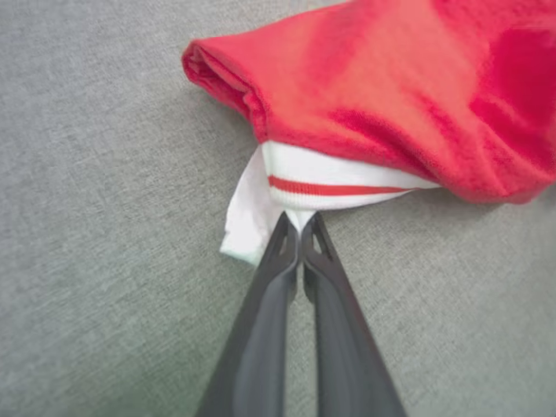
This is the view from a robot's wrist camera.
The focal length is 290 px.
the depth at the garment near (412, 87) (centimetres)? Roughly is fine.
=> 11 centimetres.
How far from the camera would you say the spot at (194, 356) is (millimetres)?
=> 107 millimetres.
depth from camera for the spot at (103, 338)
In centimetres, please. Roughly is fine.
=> 10 centimetres.
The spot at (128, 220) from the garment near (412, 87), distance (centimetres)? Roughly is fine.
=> 13 centimetres.
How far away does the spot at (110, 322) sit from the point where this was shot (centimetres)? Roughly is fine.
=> 10 centimetres.
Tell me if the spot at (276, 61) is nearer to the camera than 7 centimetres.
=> Nope.
